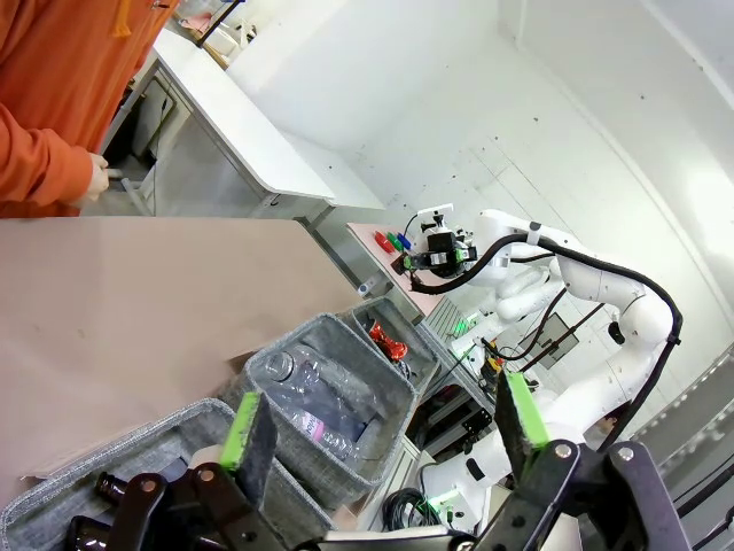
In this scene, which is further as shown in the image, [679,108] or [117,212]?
[679,108]

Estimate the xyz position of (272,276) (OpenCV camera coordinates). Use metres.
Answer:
(-0.196, -0.011, 0.847)

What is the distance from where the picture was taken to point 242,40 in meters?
2.251

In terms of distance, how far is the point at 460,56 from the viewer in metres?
3.205

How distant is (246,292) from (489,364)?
6.319 feet

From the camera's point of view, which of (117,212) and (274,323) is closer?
(274,323)

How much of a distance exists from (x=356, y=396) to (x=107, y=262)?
47.0 cm

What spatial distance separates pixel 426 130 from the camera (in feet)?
11.208

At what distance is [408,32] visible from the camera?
239.7 centimetres

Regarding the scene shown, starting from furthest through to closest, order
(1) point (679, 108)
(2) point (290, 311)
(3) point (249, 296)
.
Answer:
(1) point (679, 108) > (2) point (290, 311) > (3) point (249, 296)

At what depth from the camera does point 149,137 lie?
2142 mm

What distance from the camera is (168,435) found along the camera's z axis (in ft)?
1.290

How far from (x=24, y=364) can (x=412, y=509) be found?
0.813 m

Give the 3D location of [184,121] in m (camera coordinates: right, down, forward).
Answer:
(-1.004, -0.881, 2.019)

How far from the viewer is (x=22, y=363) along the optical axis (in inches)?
12.17

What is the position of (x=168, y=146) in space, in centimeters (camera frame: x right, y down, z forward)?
(-107.0, -72.7, 198.3)

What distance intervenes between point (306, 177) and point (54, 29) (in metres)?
1.335

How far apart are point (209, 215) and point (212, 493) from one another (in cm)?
214.9

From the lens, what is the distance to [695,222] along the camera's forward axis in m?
2.695

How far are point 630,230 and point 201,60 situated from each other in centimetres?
334.1

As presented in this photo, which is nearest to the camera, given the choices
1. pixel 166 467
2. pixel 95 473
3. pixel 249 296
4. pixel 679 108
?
pixel 95 473

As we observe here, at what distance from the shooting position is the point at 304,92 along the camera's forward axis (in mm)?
2250

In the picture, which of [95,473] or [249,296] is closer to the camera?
[95,473]
